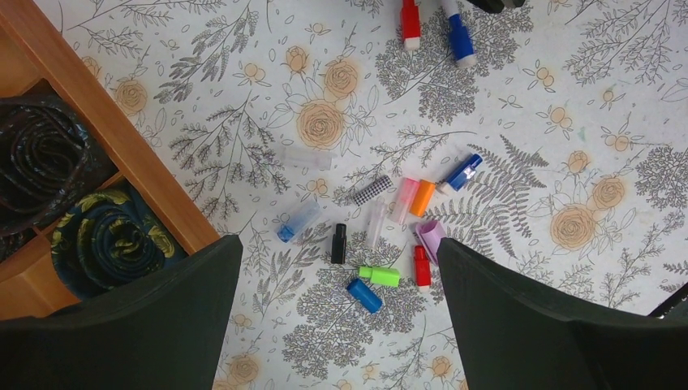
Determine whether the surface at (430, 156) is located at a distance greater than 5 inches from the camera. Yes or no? yes
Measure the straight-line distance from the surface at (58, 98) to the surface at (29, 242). 4.4 inches
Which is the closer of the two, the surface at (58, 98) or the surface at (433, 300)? the surface at (58, 98)
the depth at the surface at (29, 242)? 10.3 inches
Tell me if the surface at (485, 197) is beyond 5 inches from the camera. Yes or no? yes
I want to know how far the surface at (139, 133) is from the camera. 11.6 inches
